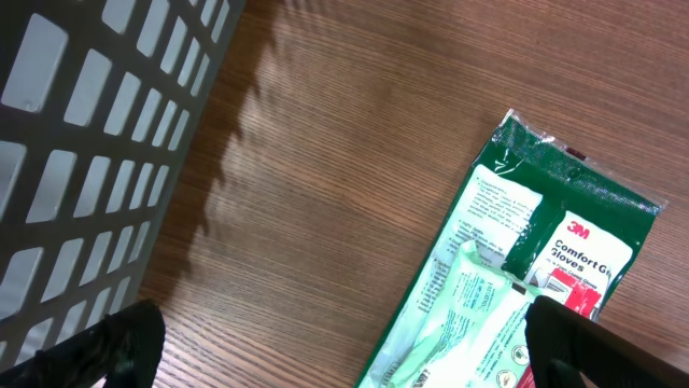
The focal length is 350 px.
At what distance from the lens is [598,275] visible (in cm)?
24.9

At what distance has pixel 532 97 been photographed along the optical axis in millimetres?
269

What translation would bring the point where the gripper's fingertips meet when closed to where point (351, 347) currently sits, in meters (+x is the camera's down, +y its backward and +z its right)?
(0.082, -0.169, 0.006)

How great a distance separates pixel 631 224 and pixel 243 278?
29.0cm

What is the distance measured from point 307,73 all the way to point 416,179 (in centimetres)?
11.6

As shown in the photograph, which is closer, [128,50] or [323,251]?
[128,50]

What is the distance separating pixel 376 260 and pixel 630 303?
7.81 inches

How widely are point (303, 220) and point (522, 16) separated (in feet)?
0.764

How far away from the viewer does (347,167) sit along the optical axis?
26.7cm

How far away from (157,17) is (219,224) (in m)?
0.154

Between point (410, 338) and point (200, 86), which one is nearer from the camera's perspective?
point (200, 86)

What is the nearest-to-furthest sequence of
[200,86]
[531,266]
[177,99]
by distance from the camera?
[177,99]
[200,86]
[531,266]

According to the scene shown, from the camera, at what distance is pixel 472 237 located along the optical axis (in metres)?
0.255

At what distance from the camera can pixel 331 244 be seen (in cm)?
26.5

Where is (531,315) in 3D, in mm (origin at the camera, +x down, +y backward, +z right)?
(30, -87, 47)

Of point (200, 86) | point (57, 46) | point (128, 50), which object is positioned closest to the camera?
point (57, 46)

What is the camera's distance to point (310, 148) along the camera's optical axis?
267mm

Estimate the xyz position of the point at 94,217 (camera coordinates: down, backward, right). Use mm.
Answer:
(10, -156, -113)

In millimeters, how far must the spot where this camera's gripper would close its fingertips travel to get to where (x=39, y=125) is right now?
110

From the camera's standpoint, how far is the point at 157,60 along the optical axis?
161 mm

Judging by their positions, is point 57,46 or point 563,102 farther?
point 563,102

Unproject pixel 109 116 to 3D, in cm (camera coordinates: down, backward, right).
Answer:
(-3.2, -14.0, -9.6)

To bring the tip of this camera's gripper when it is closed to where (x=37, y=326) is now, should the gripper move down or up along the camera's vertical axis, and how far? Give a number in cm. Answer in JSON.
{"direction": "down", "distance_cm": 2.1}

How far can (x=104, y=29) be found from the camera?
0.396 ft

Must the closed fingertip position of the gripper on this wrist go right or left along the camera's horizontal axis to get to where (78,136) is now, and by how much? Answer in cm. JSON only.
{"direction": "left", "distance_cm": 9.7}

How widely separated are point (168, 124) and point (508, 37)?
0.253 meters

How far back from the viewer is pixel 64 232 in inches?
5.45
